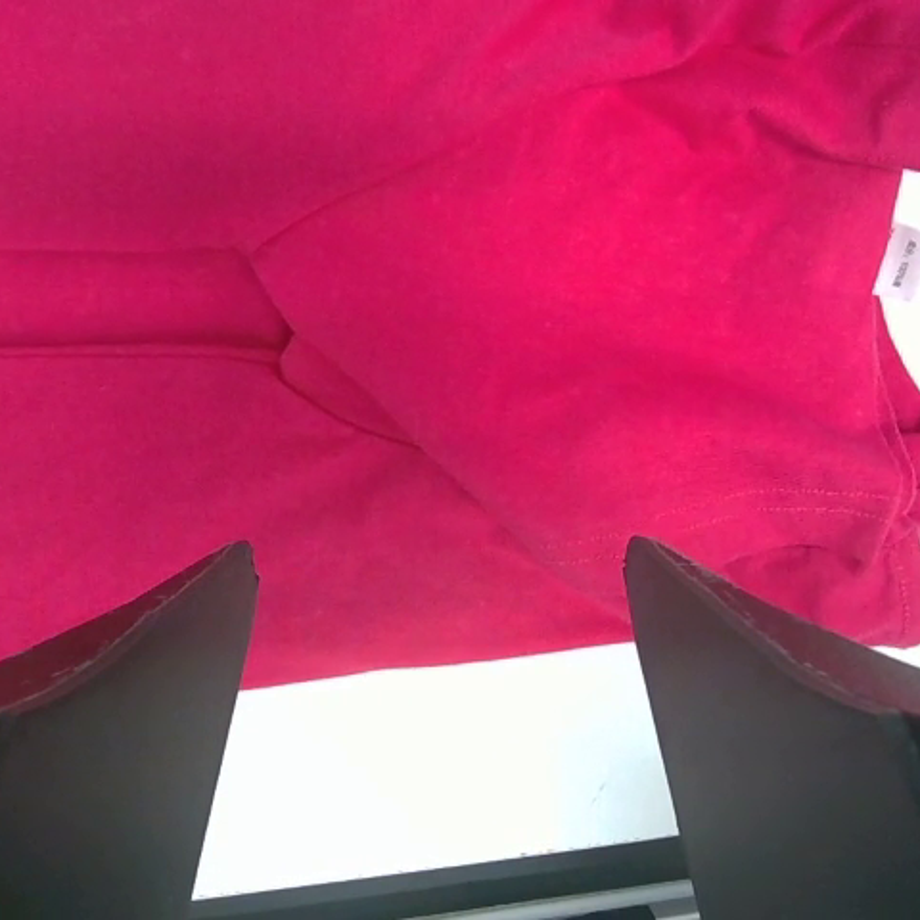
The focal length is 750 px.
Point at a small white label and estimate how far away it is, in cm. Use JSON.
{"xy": [909, 253], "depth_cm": 24.3}
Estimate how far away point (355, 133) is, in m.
0.215
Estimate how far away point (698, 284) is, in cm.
24.3
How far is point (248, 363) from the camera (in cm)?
22.5
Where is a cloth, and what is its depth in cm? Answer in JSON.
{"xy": [432, 301], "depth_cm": 22.7}
